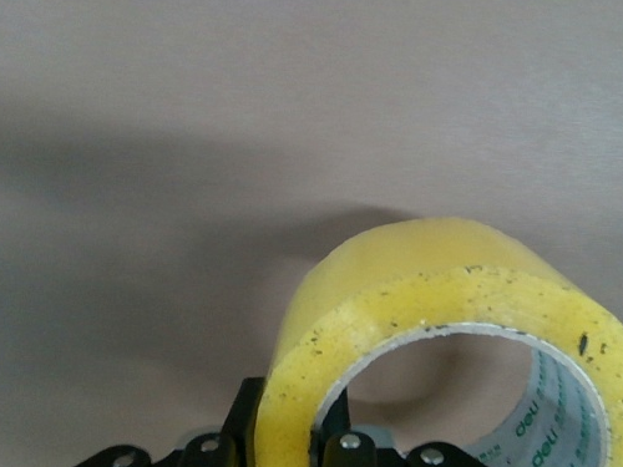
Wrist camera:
What depth does the camera see the point at column 562, row 61 at? [metres] -> The camera sees the point at column 562, row 61 at a depth of 0.199 meters.
From this vantage point, how far off is the point at column 127, row 448? [metres] -> The distance between the lens and the point at column 127, row 448 is 0.114 meters.
distance camera the point at column 442, row 446
[metres] -> The distance between the lens and the point at column 442, row 446 is 0.111 meters.
